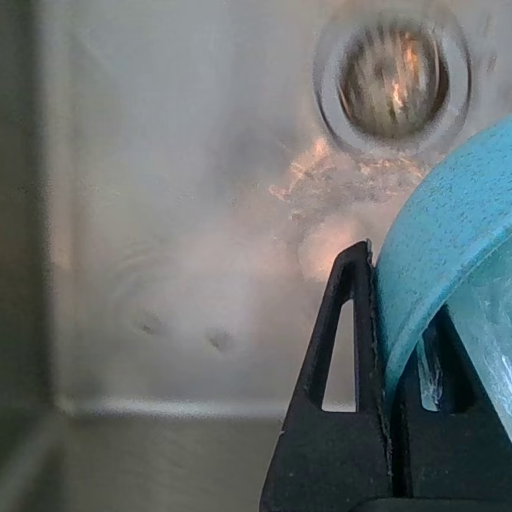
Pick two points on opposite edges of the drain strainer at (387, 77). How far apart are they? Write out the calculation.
Real size: about 12.1 cm
Endpoints: (314, 74), (468, 81)
Size in pixels = sqrt((468 - 314)^2 + (81 - 74)^2) = 154 px
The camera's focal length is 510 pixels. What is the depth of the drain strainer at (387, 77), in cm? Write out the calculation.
Depth = focal length * real size / size in pixels = 510 * 12.1 / 154 = 40.1 cm
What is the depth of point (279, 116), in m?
0.368
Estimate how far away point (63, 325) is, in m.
0.371
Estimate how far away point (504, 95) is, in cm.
39.9
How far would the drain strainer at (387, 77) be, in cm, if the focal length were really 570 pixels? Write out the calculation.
Depth = focal length * real size / size in pixels = 570 * 12.1 / 154 = 44.8 cm
